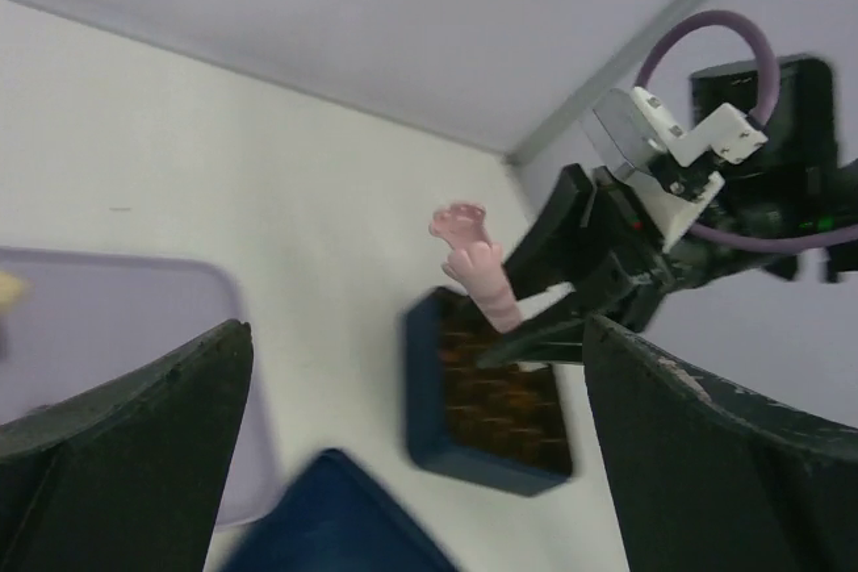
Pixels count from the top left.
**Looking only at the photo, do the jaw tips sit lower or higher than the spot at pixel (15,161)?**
Lower.

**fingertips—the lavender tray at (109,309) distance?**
0.366 metres.

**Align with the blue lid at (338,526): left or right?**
Left.

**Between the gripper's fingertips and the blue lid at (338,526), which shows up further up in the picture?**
The gripper's fingertips.

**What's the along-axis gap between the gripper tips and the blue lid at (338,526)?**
0.039 metres.

